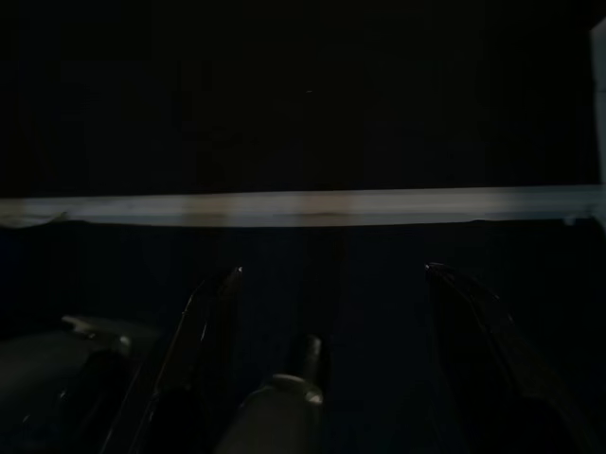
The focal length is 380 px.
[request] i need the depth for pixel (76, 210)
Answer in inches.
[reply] 27.8
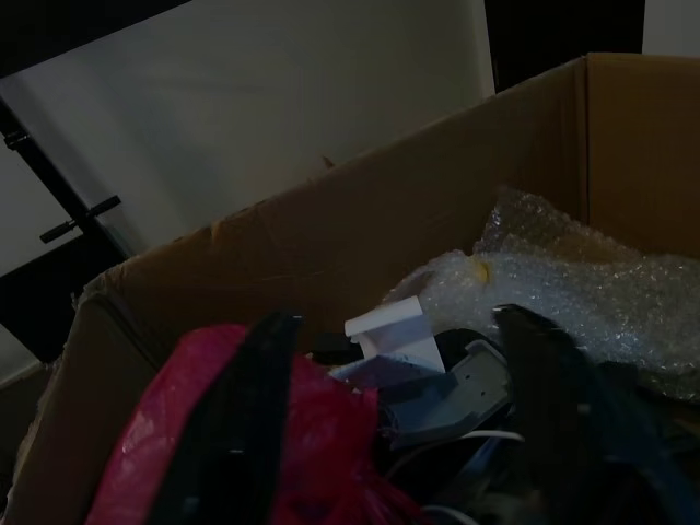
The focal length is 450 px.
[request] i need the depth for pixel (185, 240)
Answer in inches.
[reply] 10.9
